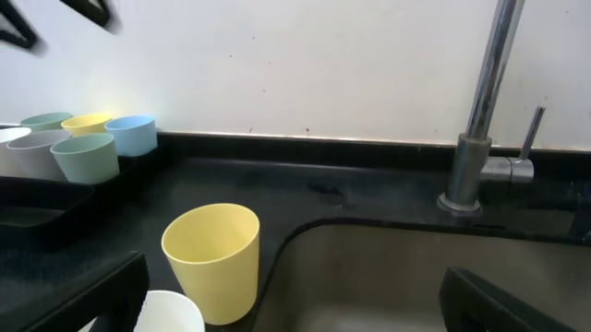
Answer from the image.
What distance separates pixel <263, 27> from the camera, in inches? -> 17.9 in
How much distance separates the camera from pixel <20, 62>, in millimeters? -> 564 mm
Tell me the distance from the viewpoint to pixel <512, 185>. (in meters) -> 0.381 m
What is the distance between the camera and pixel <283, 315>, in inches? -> 10.7 in
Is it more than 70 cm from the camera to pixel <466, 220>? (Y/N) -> N
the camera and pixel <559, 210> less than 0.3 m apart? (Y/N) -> N
